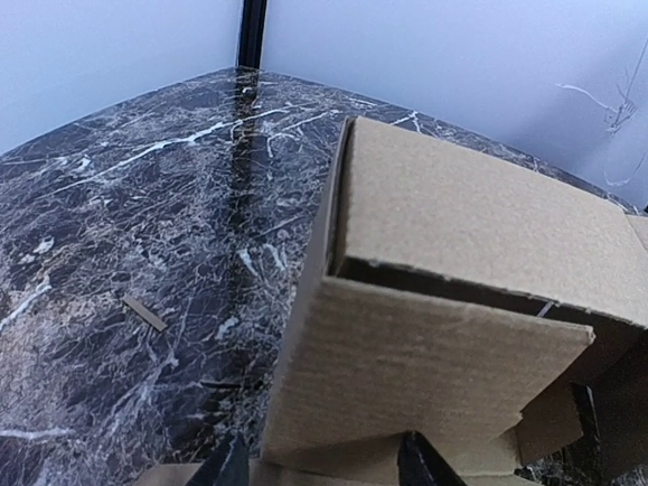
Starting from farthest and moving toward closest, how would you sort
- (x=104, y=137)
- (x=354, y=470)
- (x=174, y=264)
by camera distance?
1. (x=104, y=137)
2. (x=174, y=264)
3. (x=354, y=470)

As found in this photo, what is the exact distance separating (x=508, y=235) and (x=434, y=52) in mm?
526

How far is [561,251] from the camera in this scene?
0.074 metres

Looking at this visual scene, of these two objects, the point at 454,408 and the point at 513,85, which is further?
the point at 513,85

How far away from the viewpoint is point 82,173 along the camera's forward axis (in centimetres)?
26.0

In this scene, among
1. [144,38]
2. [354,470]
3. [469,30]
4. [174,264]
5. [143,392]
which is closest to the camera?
[354,470]

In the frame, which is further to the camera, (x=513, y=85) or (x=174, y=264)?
(x=513, y=85)

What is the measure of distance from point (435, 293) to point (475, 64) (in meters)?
0.536

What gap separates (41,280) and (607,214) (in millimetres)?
255

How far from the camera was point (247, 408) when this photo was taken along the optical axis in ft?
0.472

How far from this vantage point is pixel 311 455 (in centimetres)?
11.0

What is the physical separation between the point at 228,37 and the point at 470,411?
63.8 centimetres

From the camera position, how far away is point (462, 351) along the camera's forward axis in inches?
2.72

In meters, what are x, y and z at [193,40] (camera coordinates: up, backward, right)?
(0.298, -0.490, -0.192)

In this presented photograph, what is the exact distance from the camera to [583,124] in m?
0.456

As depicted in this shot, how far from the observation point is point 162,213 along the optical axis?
23.5 centimetres

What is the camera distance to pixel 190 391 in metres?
0.145

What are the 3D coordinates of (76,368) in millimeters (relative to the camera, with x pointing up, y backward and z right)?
(-55, -138, -109)

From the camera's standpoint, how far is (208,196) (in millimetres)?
258

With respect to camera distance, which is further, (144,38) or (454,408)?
(144,38)

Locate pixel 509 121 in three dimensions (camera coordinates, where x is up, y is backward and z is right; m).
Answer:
(0.179, -0.502, 0.274)

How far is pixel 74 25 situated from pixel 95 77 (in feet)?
0.233

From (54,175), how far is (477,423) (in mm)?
320
